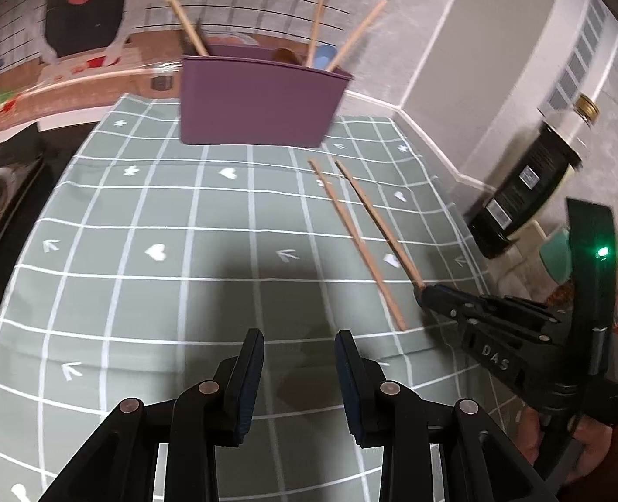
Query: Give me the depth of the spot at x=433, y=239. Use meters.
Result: approx. 0.281 m
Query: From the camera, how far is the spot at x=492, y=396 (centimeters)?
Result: approx. 17.3 cm
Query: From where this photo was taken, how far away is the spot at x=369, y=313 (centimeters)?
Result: approx. 19.5 cm
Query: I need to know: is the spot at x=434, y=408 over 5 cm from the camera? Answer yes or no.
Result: yes
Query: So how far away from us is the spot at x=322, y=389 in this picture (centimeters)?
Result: approx. 14.7 cm
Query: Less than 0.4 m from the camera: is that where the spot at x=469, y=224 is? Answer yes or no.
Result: yes
